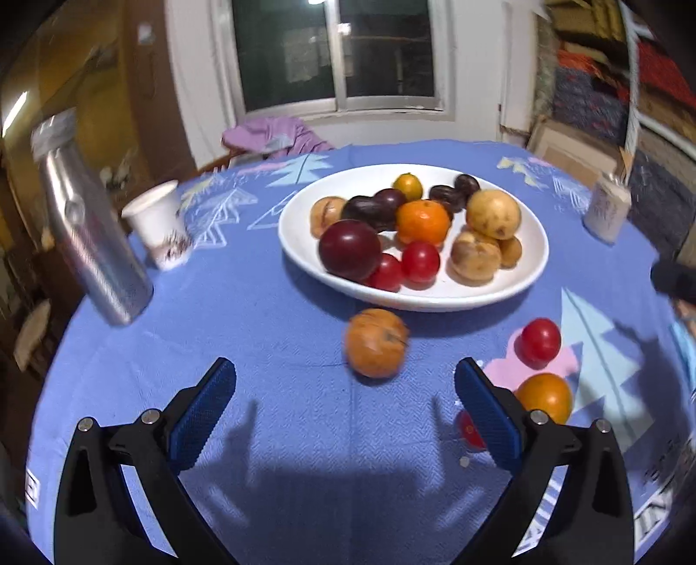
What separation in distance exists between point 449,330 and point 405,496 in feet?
0.38

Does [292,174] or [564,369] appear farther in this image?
[292,174]

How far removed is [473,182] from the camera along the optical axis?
26.5 centimetres

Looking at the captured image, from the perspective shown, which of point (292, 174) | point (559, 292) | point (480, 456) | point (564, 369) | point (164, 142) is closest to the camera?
point (480, 456)

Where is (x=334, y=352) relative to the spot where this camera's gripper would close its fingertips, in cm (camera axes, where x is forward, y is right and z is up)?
(4.5, -0.6, -0.9)

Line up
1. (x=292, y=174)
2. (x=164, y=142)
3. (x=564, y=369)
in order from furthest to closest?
(x=164, y=142) → (x=292, y=174) → (x=564, y=369)

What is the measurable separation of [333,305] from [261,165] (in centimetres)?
40.1

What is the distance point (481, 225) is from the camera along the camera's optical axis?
179 millimetres

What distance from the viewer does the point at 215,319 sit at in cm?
20.5

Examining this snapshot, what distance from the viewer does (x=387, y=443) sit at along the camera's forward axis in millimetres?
128

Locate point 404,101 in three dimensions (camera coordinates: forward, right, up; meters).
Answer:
(1.164, 0.325, 0.996)

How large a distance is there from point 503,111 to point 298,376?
1644mm

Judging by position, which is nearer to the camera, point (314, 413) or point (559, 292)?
point (314, 413)

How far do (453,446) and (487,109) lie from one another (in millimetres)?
1607

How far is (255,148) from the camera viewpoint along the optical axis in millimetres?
933

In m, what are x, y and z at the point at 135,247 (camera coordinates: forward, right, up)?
(0.317, -0.320, 0.060)

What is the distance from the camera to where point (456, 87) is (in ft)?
3.33

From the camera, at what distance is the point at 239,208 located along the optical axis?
35.1 centimetres

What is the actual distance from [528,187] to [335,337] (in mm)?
412

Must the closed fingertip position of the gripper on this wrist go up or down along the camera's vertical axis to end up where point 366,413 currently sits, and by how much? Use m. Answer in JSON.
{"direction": "down", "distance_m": 0.039}

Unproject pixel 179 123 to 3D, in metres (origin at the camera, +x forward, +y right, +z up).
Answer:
(0.956, -0.815, 0.810)

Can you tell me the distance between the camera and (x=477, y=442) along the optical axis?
108 mm

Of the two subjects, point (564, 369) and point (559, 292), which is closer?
point (564, 369)

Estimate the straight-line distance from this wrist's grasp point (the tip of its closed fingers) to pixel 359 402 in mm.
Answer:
39

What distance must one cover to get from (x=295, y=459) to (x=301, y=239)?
184 mm

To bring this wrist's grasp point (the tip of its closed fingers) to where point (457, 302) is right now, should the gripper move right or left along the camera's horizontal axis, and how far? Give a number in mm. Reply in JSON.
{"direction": "right", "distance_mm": 67}

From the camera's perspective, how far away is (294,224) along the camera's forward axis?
0.25 metres
